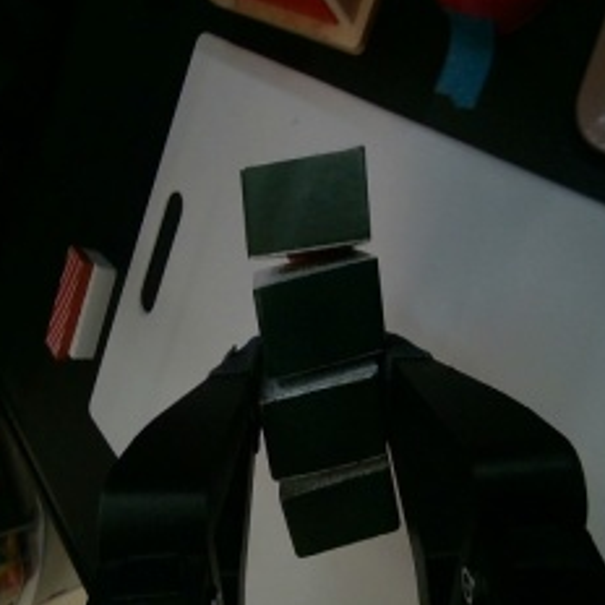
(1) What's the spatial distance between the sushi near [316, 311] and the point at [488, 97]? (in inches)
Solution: Estimated: 6.5in.
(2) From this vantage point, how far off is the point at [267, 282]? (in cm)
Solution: Approximately 11.0cm.
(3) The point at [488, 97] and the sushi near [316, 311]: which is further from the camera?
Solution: The more distant is the point at [488, 97].
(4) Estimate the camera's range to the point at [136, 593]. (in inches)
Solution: About 2.6in.
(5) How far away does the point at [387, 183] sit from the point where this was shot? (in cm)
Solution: Approximately 24.4cm.
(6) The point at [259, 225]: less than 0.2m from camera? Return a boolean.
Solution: true
